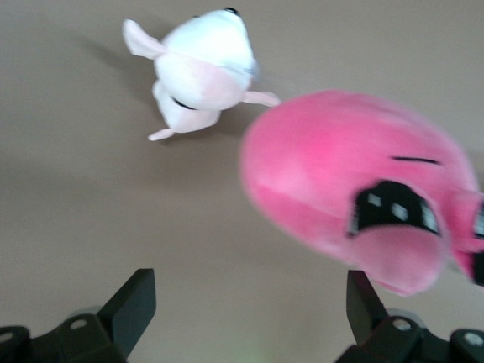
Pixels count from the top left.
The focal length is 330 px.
which direction should the robot hand go, and how much, to face the toy at [206, 65] straight on
=> To point right at the toy at [206, 65], I need to shift 0.054 m to the left and 0.146 m up.
How far ahead of the fingertips is the toy at [206, 65], measured along the gripper's pointing direction?
=> Along the gripper's pointing direction, the toy at [206, 65] lies ahead of the fingertips by 0.168 m.
